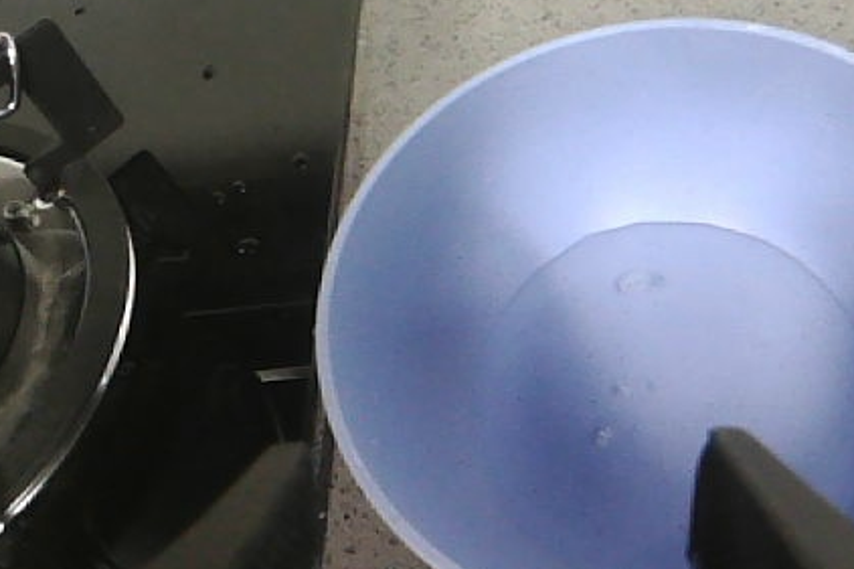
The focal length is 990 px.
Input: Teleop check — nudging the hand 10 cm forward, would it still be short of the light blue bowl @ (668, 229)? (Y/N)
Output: Y
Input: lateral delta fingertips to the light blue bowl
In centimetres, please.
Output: Right: 4.7 cm
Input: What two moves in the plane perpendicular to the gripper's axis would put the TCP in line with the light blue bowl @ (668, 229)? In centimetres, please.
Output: Right: 4.7 cm, down: 2.7 cm
